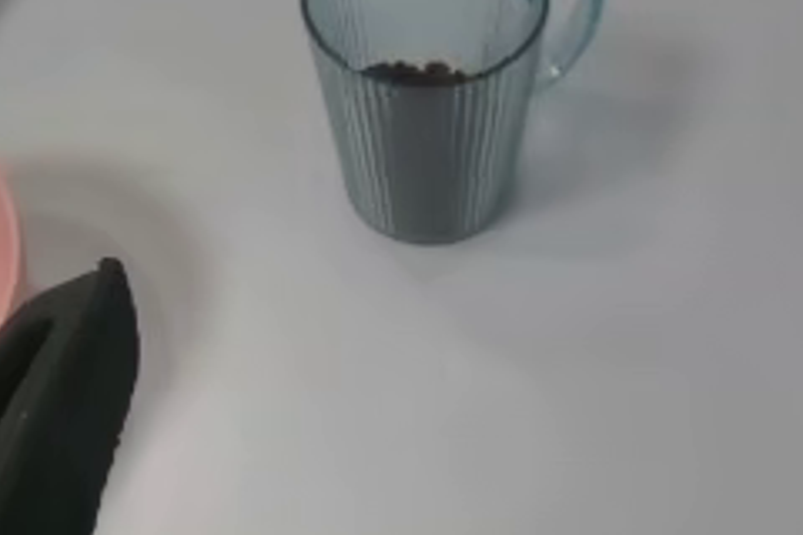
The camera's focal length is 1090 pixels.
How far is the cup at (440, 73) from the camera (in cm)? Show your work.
Physical span ≈ 8.7 cm
Endpoints: (303, 1), (522, 116)
Span in the image = √((522 − 303)² + (116 − 1)²) = 247 px
Depth = focal length × physical span ÷ span in the image = 1090 × 8.7 ÷ 247 = 38.4 cm
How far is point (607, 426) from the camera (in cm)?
41.9
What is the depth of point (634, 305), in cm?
44.3
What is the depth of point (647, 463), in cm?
41.3
